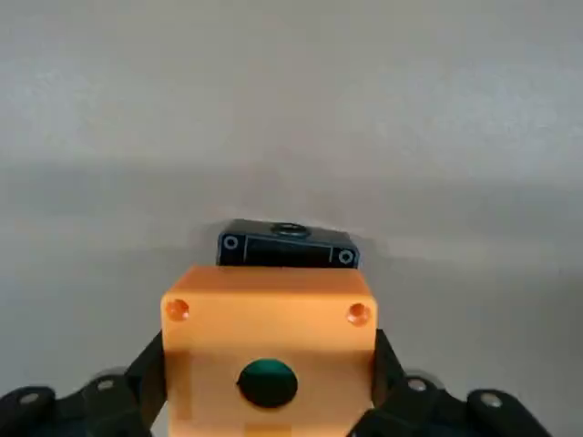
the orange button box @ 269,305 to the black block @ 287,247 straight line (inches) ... 2.1
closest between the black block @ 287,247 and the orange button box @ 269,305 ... orange button box
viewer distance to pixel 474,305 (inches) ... 8.4
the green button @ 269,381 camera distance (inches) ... 5.0
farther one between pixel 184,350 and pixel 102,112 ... pixel 102,112
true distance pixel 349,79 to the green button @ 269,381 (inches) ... 6.0
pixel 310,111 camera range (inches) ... 7.6
